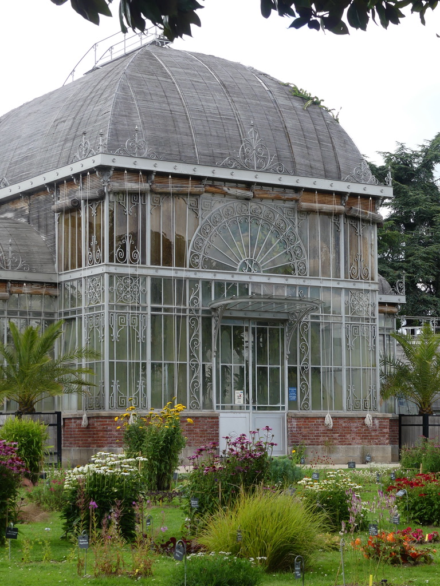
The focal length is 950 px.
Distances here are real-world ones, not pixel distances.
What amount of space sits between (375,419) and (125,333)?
8751mm

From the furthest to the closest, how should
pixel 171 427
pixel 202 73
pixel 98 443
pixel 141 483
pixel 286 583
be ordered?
pixel 202 73, pixel 98 443, pixel 171 427, pixel 141 483, pixel 286 583

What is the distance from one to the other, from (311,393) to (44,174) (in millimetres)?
10657

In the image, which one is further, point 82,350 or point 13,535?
point 82,350

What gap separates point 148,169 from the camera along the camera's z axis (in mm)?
27125

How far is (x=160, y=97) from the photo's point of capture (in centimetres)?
2911

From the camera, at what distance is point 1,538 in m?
12.6

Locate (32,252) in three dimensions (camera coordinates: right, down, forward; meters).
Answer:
(-5.68, -1.24, 28.75)

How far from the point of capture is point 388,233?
47094mm

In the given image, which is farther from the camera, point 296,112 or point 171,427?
point 296,112

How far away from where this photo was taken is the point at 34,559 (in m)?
12.0

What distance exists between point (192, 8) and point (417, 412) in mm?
30061

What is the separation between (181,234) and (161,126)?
3.37 m

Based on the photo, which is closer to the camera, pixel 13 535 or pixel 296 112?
pixel 13 535

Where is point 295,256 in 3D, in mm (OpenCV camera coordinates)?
(2359, -1157, 29734)

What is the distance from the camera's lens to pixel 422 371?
30.3 meters

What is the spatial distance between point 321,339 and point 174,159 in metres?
7.24

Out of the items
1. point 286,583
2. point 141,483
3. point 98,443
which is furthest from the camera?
point 98,443

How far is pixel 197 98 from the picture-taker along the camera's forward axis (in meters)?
29.7

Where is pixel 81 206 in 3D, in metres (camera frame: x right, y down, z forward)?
(-4.05, -2.52, 27.80)

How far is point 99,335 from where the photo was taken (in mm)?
26625

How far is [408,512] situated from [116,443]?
12.9 m

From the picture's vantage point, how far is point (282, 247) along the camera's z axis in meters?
29.6
